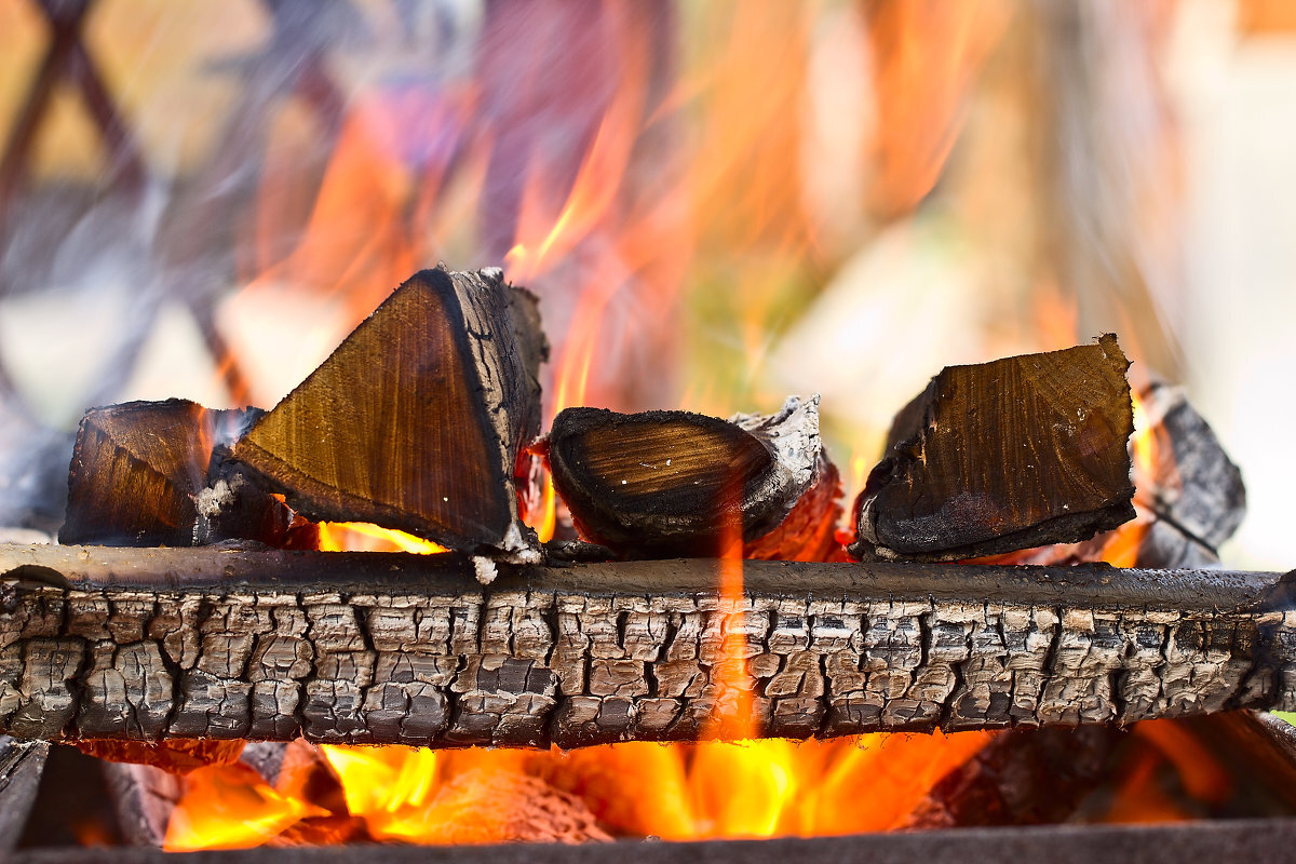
The camera sees the burnt wood log end at (1004, 459) at a depth of 319 mm.
From the burnt wood log end at (1004, 459) to the spot at pixel (801, 432) it is 67 mm.
From the lens, the triangular wood chunk at (417, 416) is about 293 mm away.
